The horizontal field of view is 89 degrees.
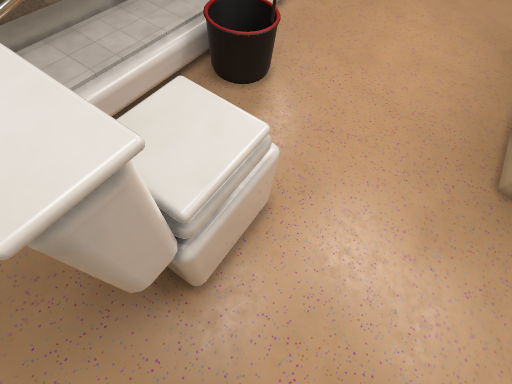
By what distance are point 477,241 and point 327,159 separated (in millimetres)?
738

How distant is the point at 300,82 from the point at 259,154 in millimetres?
1044

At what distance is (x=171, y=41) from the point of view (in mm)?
1385

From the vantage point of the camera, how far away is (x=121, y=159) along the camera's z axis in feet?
0.908

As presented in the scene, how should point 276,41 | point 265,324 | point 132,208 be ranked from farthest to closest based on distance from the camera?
point 276,41 → point 265,324 → point 132,208

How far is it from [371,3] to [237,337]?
8.532ft

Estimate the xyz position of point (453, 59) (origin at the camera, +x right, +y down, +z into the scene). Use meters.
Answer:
(1.387, -0.931, 1.831)

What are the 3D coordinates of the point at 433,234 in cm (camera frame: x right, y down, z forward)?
(77.7, 18.6, 114.2)

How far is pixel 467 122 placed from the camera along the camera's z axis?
1.519 meters

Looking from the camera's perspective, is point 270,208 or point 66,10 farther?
point 66,10

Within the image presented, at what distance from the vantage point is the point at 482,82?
172.5 cm

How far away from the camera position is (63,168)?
0.852 feet

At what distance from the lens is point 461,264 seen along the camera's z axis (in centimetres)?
108.4

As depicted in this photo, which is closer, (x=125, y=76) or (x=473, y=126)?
(x=125, y=76)

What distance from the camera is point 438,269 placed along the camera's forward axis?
106.5cm

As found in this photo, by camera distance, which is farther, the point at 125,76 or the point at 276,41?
the point at 276,41

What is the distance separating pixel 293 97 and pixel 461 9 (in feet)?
6.447

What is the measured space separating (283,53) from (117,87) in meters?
1.045

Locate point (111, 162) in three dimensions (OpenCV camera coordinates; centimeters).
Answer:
(-15.0, -3.1, 27.1)

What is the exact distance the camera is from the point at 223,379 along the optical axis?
2.717ft

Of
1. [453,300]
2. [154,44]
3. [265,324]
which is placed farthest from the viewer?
[154,44]

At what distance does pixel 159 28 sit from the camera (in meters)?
1.392

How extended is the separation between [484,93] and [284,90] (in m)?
1.303
